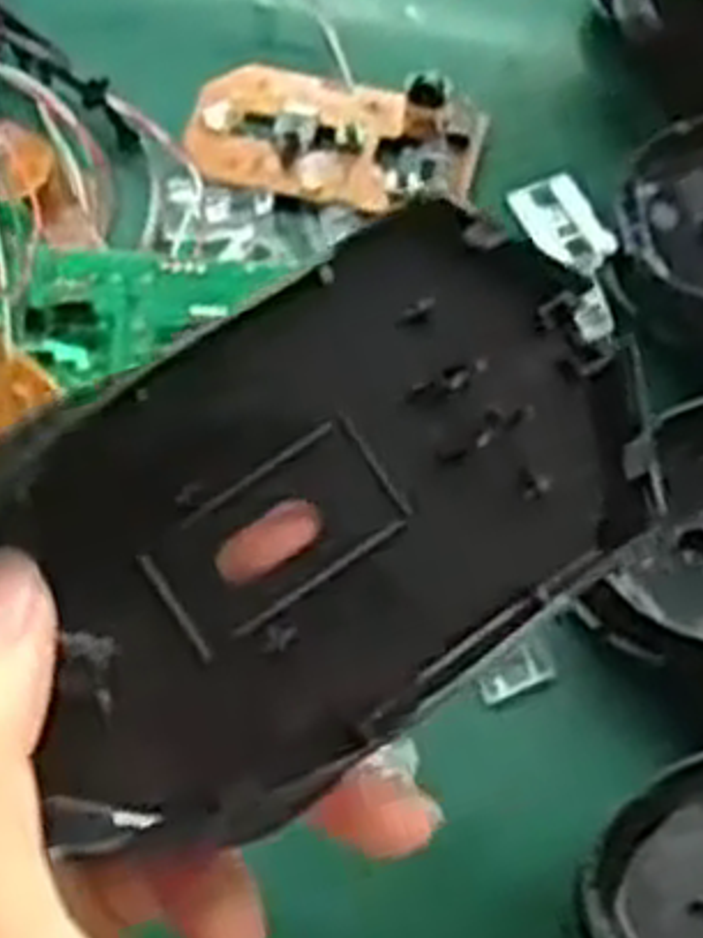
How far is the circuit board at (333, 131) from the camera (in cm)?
40.6
